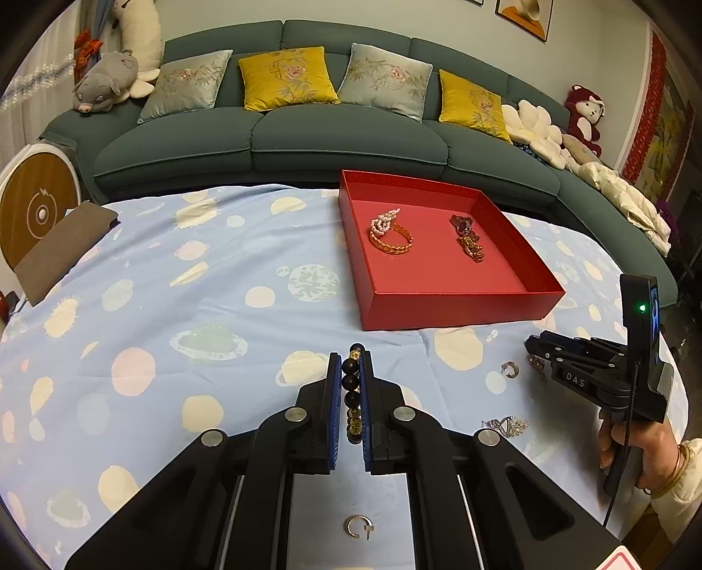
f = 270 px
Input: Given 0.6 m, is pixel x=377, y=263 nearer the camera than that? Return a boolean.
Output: True
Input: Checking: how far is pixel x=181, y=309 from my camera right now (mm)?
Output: 217 mm.
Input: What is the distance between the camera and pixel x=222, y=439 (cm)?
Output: 6.5 cm.
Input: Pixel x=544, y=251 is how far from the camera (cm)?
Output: 40.3 cm.
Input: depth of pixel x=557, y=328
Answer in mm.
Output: 276 mm.
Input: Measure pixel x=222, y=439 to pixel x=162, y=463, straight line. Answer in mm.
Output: 140 mm.
